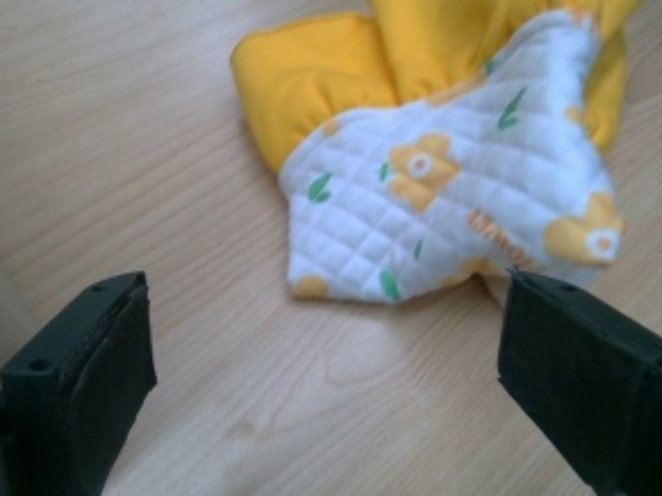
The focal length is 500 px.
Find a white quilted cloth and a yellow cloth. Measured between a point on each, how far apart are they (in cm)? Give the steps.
White quilted cloth: at (444, 192), depth ≈ 18.0 cm
Yellow cloth: at (331, 64), depth ≈ 22.7 cm
Offset across the image ≈ 7.6 cm
Depth offset = 22.7 - 18.0 = 4.7 cm
Straight-line distance = √(offset across the image² + depth offset²) = √(7.6² + 4.7²) = 8.9 cm
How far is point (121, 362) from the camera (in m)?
0.082
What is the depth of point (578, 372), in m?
0.078
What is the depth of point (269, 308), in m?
0.199
